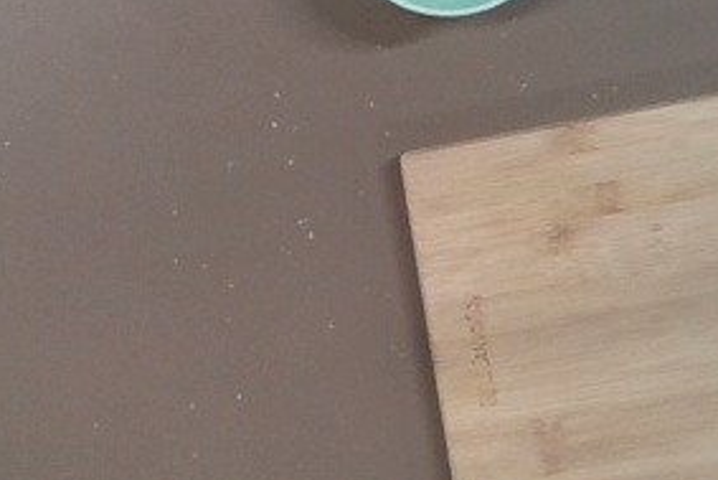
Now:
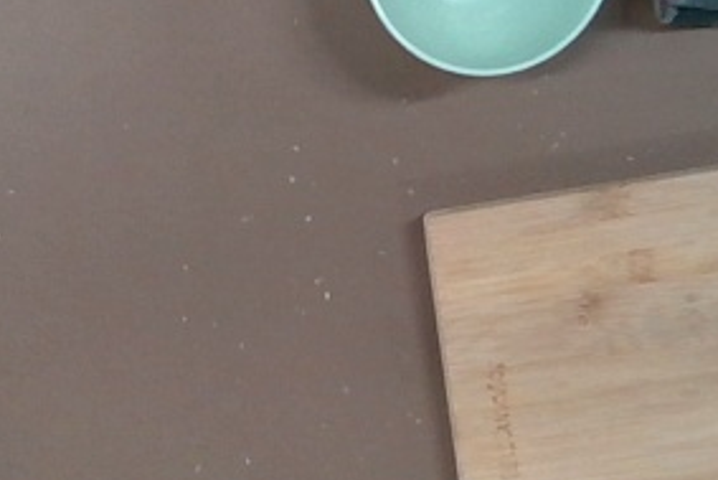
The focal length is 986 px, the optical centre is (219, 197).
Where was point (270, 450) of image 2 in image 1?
[260, 386]
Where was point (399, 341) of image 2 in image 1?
[380, 277]
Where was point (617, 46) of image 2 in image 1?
out of view
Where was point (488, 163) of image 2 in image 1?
[460, 104]
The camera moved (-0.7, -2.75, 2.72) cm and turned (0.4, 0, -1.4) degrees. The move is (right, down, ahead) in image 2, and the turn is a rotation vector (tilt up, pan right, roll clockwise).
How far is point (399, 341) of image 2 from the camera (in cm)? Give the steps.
In image 1: (380, 277)
Lens distortion: small
Without the rotation = (380, 277) rotated by (-0.4, 0, 1.4) degrees = (378, 288)
Disparity in y = 288 - 341 = -53 px
Pixels from centre = 288 - 197 = 91 px
Depth = (focal length × move down - pixels from centre × move ahead) / disparity = (986 × (-2.75) - 91 × 2.72) / (-53) = (-2711.5 - 247.52) / (-53) = -2959.02 / (-53) = 55.8 cm
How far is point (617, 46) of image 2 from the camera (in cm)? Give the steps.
In image 1: out of view, so can't triangulate
Depth ≈ 52.1 cm
